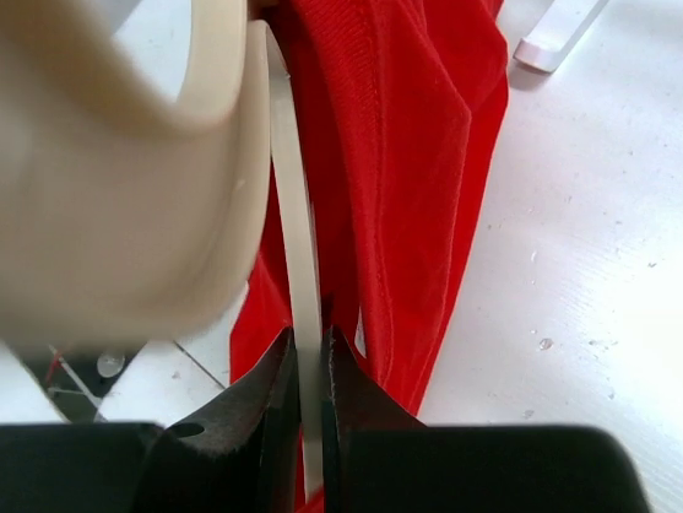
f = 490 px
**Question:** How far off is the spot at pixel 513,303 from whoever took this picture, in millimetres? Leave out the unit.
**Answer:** 331

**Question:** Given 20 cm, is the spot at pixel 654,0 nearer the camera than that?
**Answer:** No

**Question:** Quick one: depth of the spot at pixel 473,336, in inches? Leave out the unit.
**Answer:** 13.1

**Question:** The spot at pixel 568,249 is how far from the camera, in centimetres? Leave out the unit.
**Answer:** 33.1

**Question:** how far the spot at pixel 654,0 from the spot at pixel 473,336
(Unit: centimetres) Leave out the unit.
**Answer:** 29.2

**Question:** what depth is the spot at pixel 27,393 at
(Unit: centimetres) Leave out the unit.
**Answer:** 46.4

